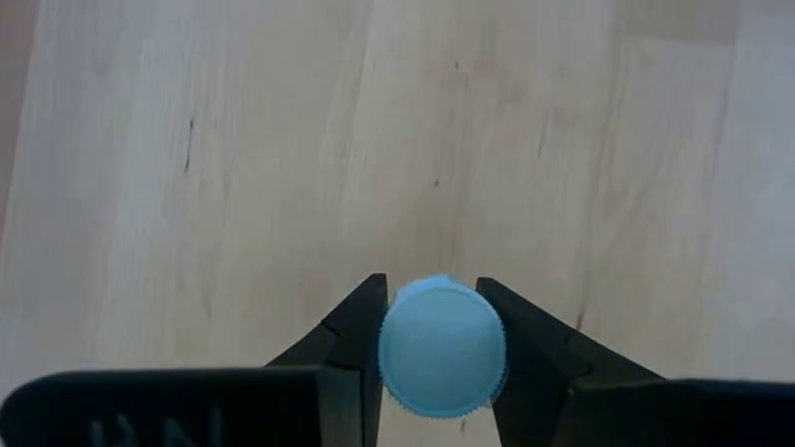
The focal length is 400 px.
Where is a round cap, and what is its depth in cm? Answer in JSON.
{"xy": [442, 334], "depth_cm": 8.0}
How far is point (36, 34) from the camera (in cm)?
16.9
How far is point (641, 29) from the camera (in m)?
0.156
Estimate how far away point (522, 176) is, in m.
0.158
